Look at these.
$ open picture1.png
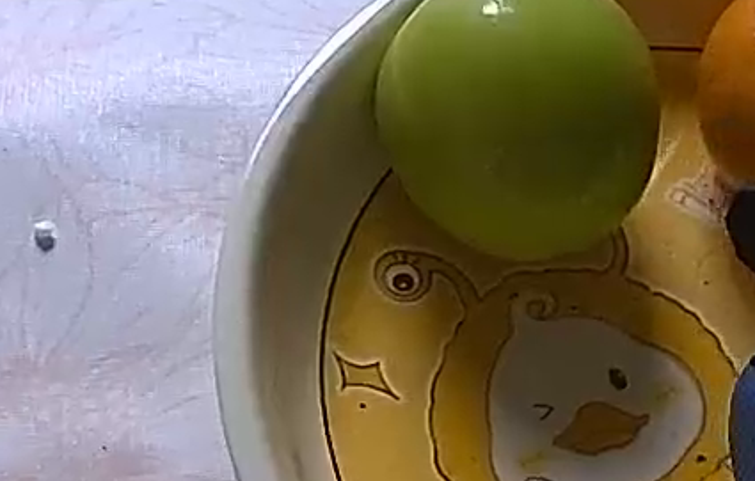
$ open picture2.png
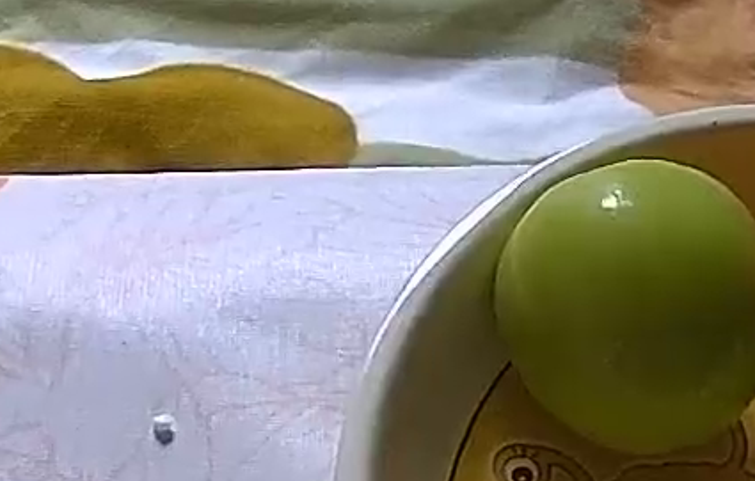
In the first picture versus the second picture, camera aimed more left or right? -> right
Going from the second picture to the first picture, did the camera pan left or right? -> right
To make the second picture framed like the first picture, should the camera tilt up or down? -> down
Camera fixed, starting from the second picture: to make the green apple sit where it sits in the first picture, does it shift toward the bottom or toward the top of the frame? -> toward the top
